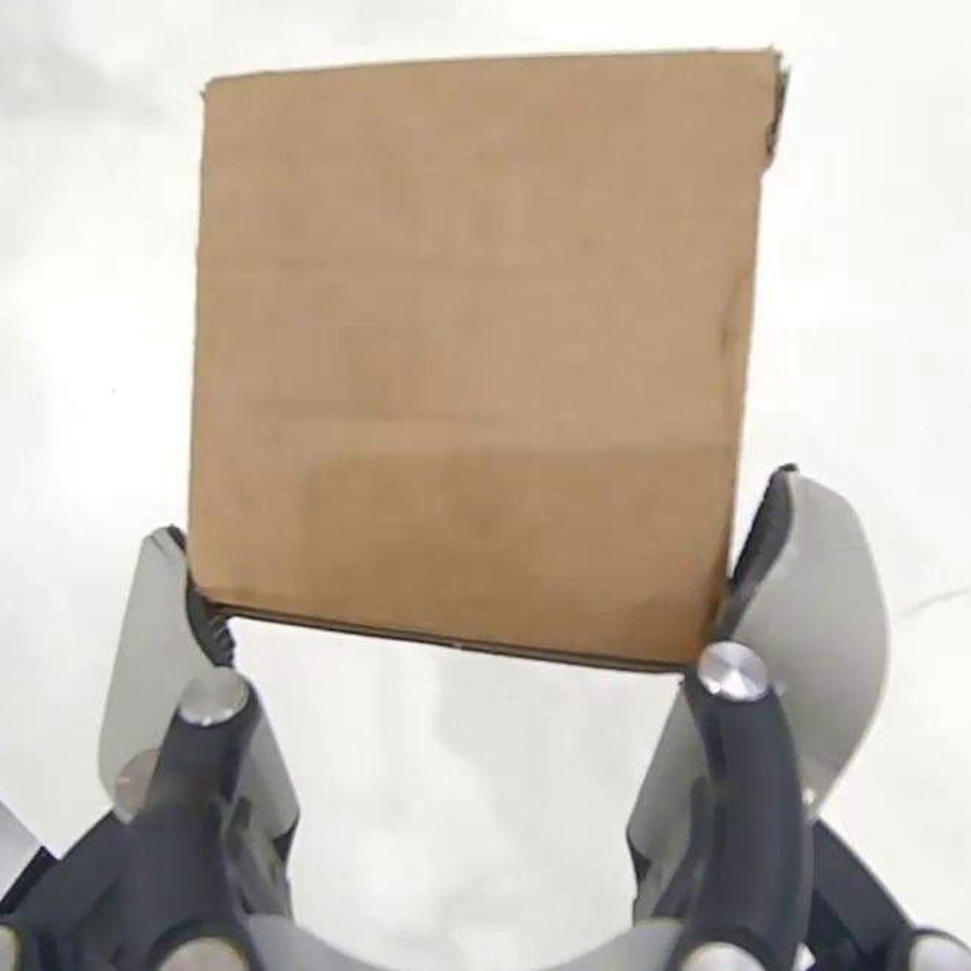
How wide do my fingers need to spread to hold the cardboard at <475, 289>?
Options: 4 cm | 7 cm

7 cm

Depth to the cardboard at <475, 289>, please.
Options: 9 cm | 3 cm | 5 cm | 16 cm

9 cm

